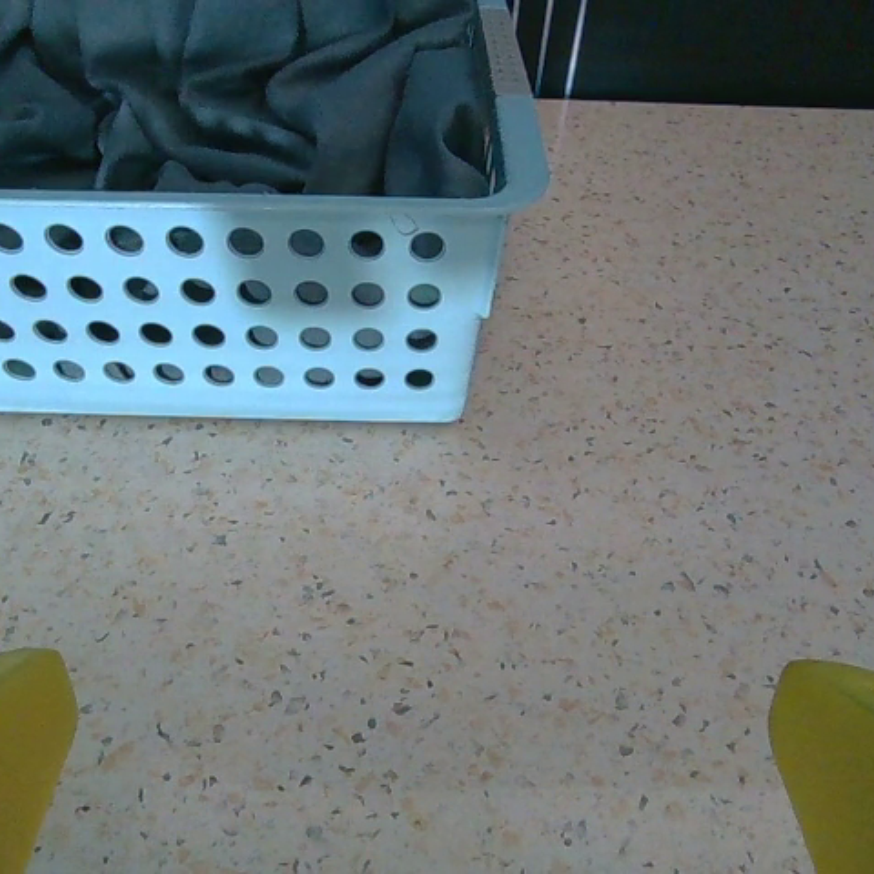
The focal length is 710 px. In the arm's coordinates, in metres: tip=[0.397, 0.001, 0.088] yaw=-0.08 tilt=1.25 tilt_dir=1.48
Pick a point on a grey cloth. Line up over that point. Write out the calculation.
Grey cloth: pixel (115, 95)
Where the gripper would land: (401, 854)
Gap right in the image ≈ -0.111 m
Gap up in the image ≈ 0.221 m
Image right, in the arm's axes = (cos(yaw), sin(yaw)) = (cos(-0.08), sin(-0.08)) = (0.997, -0.080)
Image up, in the arm's axes = (-sin(yaw), cos(yaw)) = (0.080, 0.997)
Move = gap right · image right + gap up · image up = -0.111 · (0.997, -0.080) + 0.221 · (0.080, 0.997) = (-0.093, 0.229) m
Target = tip + move = (0.397, 0.001) + (-0.093, 0.229) = (0.304, 0.230) m
Length of the move = √((-0.093)² + 0.229²) = 0.247 m
Lined up already (within 0.02 m)? 0.247 ≥ 0.02, so no
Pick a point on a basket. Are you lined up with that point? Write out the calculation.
Basket: pixel (11, 301)
Where the gripper would land: (401, 854)
Gap right in the image ≈ -0.108 m
Gap up in the image ≈ 0.113 m
Image right, in the arm's axes = (cos(yaw), sin(yaw)) = (cos(-0.08), sin(-0.08)) = (0.997, -0.080)
Image up, in the arm's axes = (-sin(yaw), cos(yaw)) = (0.080, 0.997)
Move = gap right · image right + gap up · image up = -0.108 · (0.997, -0.080) + 0.113 · (0.080, 0.997) = (-0.099, 0.121) m
Target = tip + move = (0.397, 0.001) + (-0.099, 0.121) = (0.298, 0.122) m
Length of the move = √((-0.099)² + 0.121²) = 0.156 m
Lined up (within 0.02 m)? 0.156 ≥ 0.02, so no
